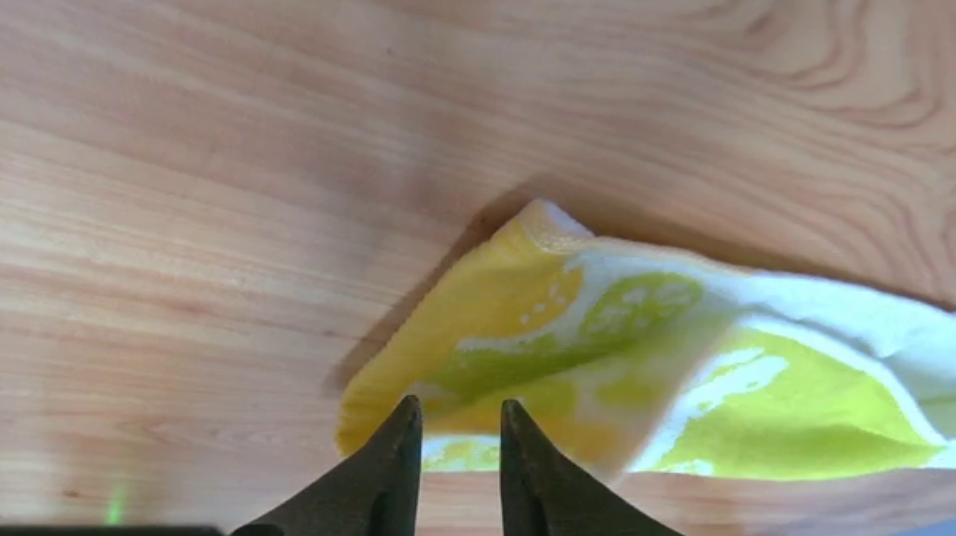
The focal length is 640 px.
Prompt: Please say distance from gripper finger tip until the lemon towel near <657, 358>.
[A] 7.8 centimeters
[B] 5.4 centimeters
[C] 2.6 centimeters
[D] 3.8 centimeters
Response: [A] 7.8 centimeters

